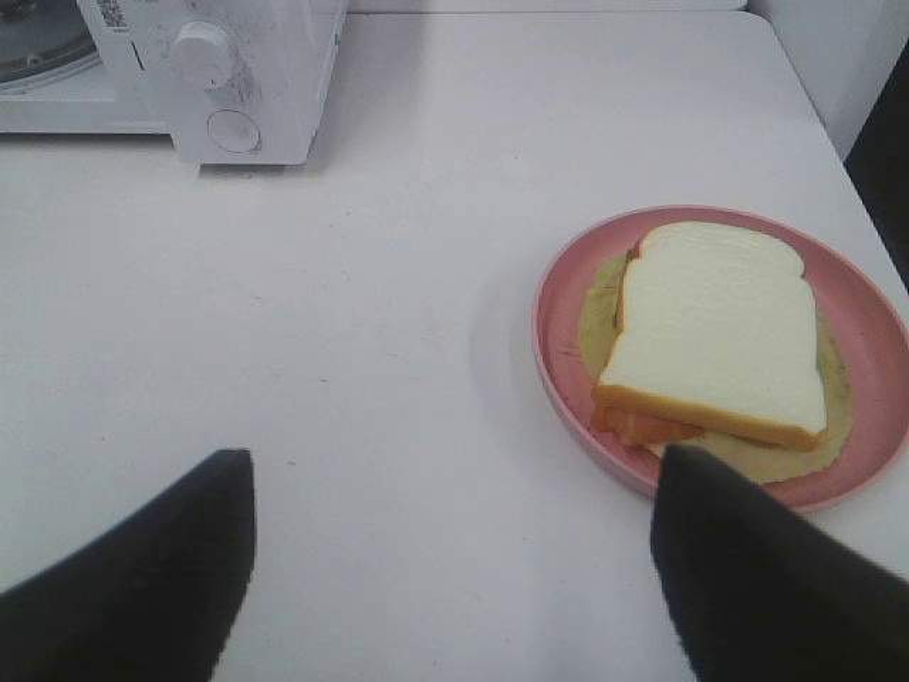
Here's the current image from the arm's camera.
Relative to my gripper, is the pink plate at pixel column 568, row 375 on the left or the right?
That's right.
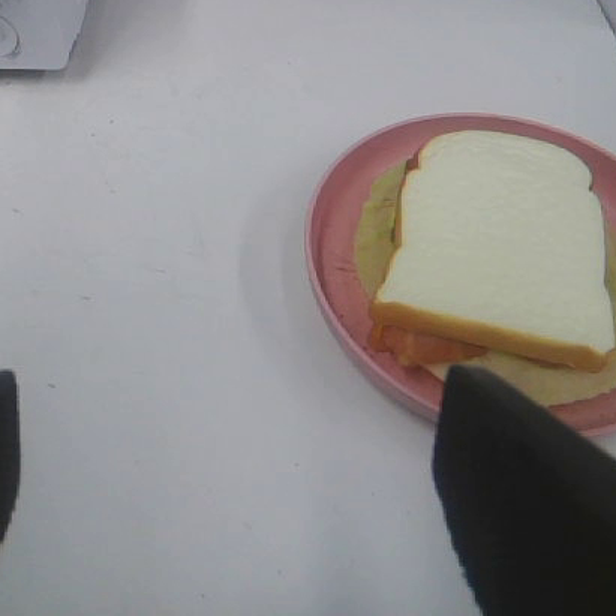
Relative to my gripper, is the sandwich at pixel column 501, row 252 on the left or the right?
That's right.
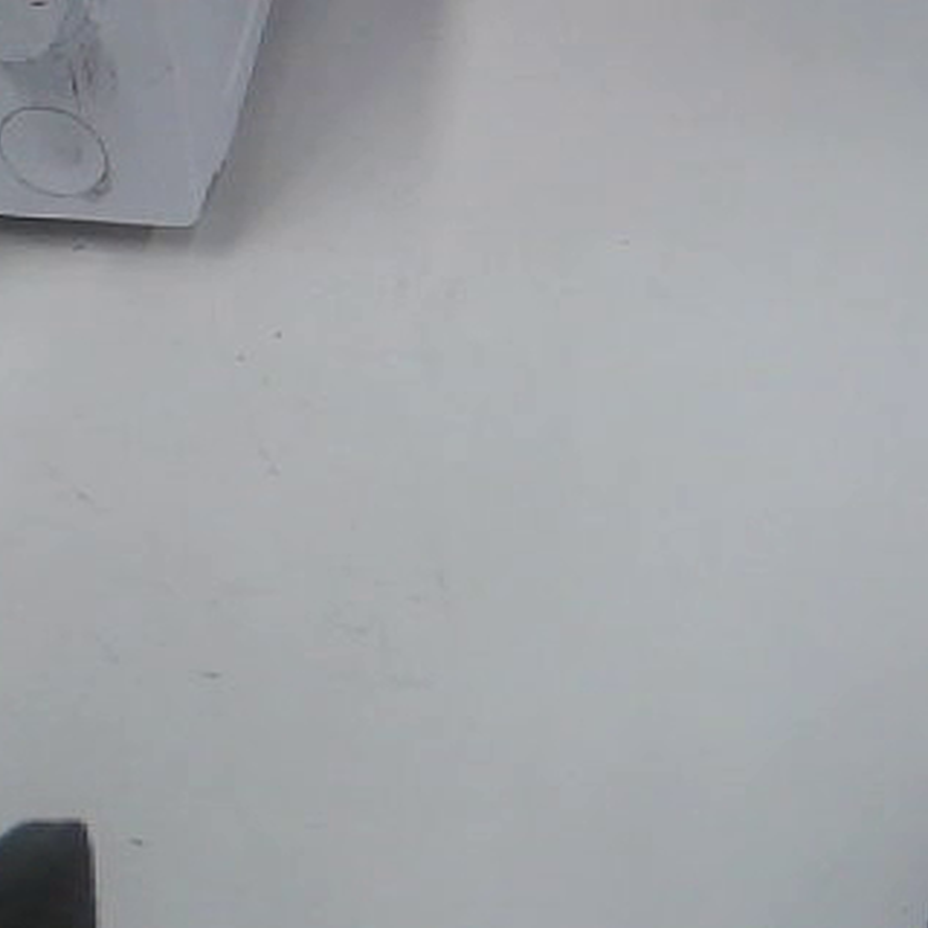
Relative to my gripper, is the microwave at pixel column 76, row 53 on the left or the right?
That's left.
